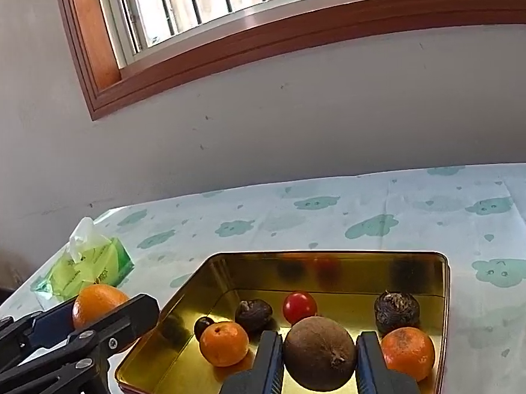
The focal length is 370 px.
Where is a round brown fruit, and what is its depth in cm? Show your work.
Location: (318, 345)
Opposite edges: (319, 316), (319, 391)
Apparent size = 391 − 316 = 75 px
True size ≈ 2.4 cm
Distance from the camera = focal length × true size ÷ apparent size = 370 × 2.4 ÷ 75 = 11.8 cm
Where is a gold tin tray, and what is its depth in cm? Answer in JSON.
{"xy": [165, 375], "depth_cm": 30.1}
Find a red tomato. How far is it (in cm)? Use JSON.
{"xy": [298, 305], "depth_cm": 31.3}
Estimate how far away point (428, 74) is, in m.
0.567
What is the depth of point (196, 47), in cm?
64.3
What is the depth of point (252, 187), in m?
0.646
